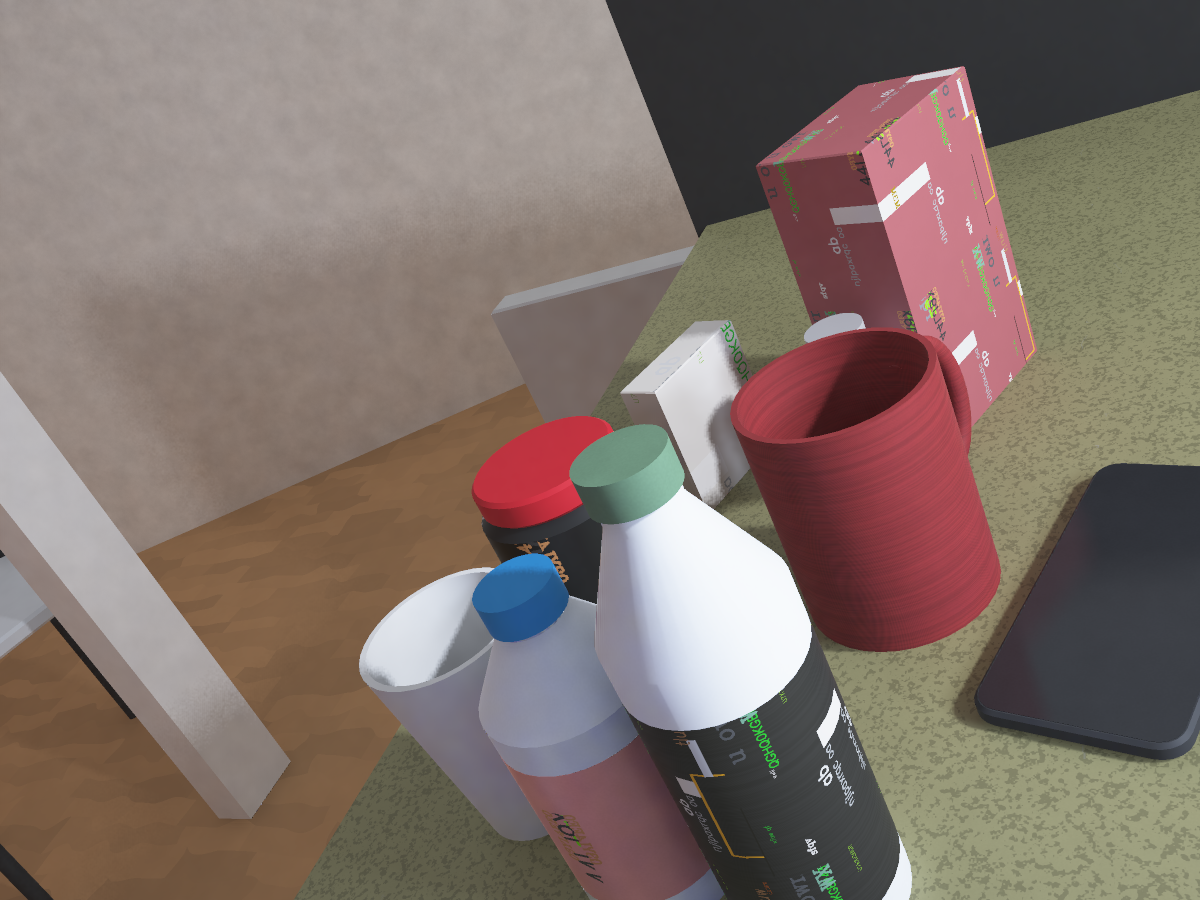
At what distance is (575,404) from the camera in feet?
6.39

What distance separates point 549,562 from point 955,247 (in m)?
0.31

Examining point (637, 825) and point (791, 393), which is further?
point (791, 393)

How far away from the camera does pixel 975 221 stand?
22.77 inches

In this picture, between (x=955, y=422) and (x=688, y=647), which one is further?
(x=955, y=422)

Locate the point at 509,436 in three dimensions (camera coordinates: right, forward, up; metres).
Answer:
(-0.235, 2.885, 0.035)

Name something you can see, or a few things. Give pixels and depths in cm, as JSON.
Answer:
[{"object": "phone", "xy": [1111, 622], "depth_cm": 43.2}, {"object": "mug", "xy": [872, 485], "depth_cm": 43.6}]

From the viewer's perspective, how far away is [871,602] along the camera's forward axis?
1.532ft

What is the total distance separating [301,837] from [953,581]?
5.406ft

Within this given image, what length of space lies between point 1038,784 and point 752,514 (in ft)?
0.80

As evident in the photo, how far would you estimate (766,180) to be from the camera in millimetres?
561

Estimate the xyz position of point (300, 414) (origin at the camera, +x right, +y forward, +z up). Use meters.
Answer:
(-0.841, 3.120, 0.100)

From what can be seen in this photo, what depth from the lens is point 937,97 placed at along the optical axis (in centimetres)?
54.6

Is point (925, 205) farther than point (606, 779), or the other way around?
point (925, 205)

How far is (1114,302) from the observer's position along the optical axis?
64.4 centimetres

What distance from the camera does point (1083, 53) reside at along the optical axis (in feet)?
2.83

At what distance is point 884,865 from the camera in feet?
1.19

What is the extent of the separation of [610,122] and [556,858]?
260.4 cm
